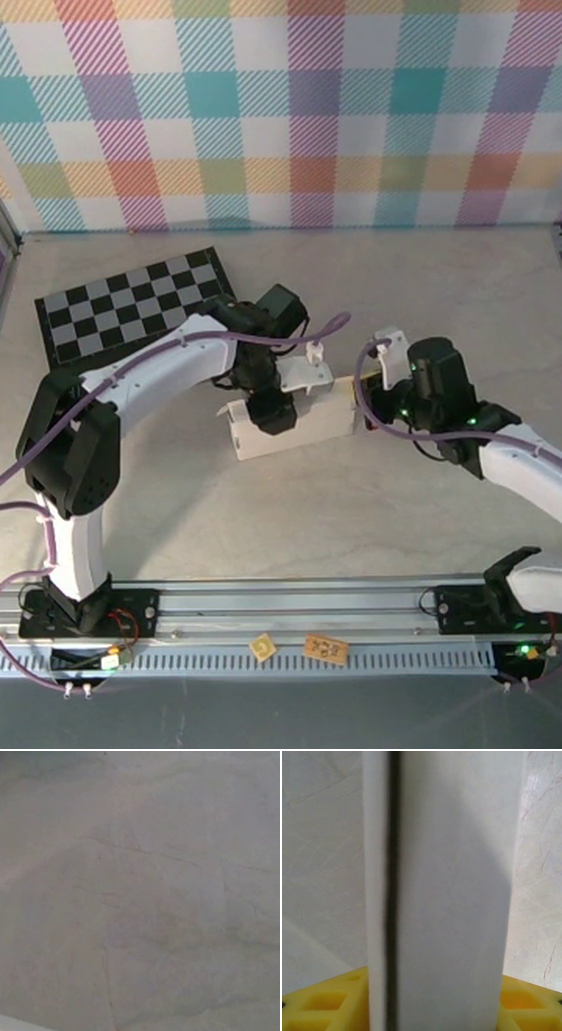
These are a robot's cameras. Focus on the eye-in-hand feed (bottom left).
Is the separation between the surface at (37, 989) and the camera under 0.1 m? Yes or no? no
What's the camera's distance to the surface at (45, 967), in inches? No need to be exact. approximately 10 in
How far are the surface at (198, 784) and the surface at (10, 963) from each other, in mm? approximately 147 mm
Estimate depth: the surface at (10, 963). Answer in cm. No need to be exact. approximately 26 cm
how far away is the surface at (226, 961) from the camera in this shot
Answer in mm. approximately 245 mm
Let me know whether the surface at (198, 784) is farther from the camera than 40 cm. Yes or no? no
